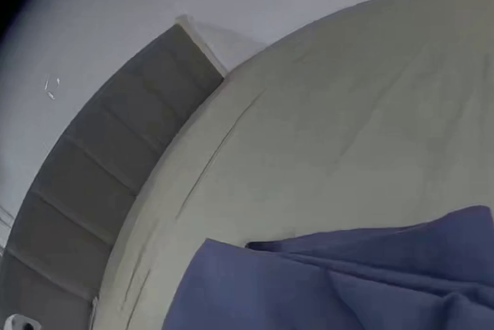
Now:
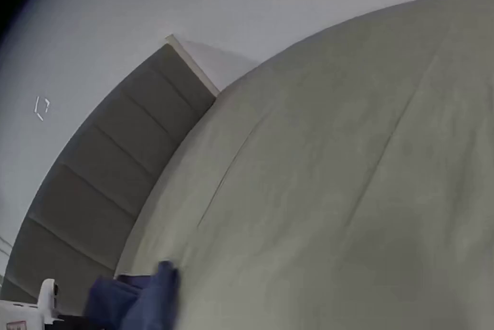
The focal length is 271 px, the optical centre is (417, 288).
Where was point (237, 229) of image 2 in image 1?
[217, 202]
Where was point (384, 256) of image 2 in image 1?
[349, 229]
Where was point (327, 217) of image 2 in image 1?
[299, 189]
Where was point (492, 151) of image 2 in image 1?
[481, 121]
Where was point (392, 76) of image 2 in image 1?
[388, 51]
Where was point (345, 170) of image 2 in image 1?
[324, 141]
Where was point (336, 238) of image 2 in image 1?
[304, 210]
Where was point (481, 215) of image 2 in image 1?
[460, 186]
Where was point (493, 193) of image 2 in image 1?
[476, 164]
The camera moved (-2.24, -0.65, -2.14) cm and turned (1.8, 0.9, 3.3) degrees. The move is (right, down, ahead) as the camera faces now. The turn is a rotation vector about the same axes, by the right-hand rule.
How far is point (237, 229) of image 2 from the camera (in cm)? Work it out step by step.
In image 1: (217, 202)
Lens distortion: too large to triangulate
Depth ≈ 23.3 cm
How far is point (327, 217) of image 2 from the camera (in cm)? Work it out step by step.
In image 1: (299, 189)
Lens distortion: too large to triangulate
Depth ≈ 20.0 cm
